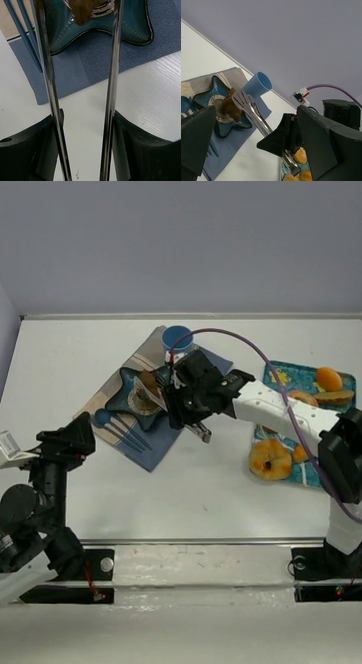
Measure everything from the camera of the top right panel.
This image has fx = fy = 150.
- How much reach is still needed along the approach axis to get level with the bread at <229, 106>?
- About 0.173 meters along the axis.
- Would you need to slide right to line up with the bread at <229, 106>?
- No.
